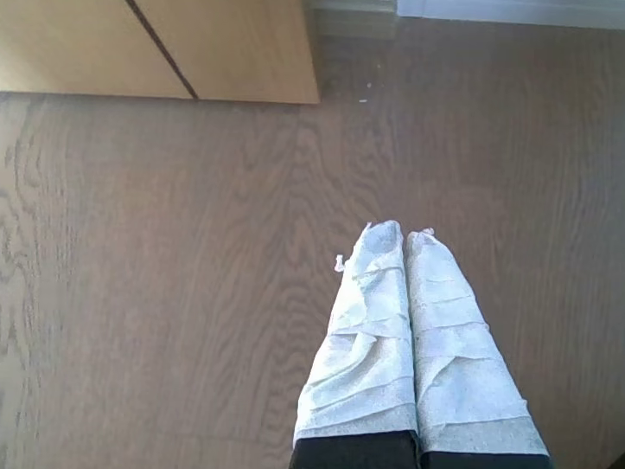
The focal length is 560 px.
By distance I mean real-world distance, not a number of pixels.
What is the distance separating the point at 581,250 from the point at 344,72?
376mm

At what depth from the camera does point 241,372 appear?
67.4 centimetres

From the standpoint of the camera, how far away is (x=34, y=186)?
0.75 m

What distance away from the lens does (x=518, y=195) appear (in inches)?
27.17

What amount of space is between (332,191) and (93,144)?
31.9 cm

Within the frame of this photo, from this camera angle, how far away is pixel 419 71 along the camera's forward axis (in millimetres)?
736

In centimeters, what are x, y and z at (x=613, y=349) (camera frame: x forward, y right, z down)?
(64.0, 36.1, 13.7)

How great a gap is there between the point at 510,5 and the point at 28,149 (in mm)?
650

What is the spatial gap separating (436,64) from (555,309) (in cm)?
34.7

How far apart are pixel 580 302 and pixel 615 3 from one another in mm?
375

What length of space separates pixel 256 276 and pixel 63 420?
291mm

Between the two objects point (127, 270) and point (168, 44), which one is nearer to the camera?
point (168, 44)

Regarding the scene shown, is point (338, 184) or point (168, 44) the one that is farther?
point (338, 184)

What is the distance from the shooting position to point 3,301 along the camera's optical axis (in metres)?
0.72

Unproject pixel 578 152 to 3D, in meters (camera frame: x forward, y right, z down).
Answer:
(0.695, 0.338, -0.103)

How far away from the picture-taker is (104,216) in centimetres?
73.3

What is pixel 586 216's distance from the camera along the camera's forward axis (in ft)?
2.22

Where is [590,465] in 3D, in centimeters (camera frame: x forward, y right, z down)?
(61.2, 32.3, 26.8)

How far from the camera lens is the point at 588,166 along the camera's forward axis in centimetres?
69.0

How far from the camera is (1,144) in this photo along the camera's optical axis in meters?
0.77

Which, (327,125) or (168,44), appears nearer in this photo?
(168,44)
